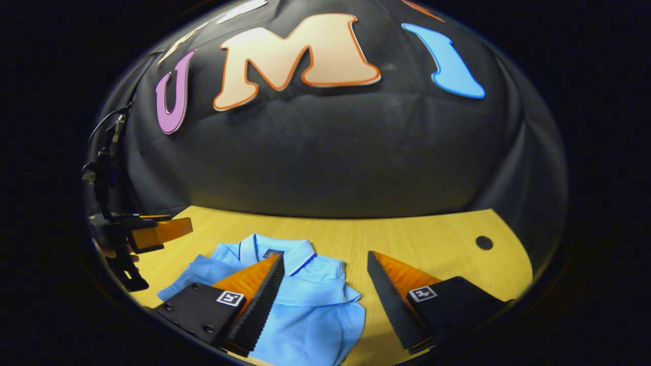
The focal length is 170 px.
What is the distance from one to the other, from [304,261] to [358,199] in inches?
7.43

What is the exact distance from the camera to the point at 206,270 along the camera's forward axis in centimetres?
23.2

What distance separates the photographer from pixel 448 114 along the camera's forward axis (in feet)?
0.749

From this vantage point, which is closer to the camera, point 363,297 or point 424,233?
point 363,297

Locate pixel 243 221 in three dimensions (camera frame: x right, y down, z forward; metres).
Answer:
(-0.235, 0.113, 0.415)

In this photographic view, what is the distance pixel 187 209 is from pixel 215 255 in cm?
39.4

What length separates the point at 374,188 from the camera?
337mm

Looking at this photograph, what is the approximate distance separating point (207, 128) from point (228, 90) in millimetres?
125

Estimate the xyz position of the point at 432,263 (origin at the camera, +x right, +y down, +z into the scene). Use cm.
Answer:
(19.3, 15.8, 21.8)

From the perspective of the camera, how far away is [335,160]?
0.316 m

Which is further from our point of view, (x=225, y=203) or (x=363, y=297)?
(x=225, y=203)

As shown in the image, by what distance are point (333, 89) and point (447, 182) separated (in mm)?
334

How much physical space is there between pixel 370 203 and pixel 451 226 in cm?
22.0

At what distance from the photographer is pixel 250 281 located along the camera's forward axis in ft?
0.273

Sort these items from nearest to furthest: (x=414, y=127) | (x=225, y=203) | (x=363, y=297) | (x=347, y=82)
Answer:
(x=363, y=297), (x=347, y=82), (x=414, y=127), (x=225, y=203)

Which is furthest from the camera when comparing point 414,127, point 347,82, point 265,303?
point 414,127

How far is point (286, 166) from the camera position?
338 mm

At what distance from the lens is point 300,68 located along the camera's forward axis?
22.9 cm

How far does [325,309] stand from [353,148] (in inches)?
12.42

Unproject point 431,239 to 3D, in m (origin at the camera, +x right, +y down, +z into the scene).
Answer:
(0.223, 0.126, 0.274)

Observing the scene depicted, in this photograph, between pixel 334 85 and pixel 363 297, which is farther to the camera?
pixel 334 85

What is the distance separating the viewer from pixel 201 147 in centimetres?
33.8

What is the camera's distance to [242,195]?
40.2 centimetres
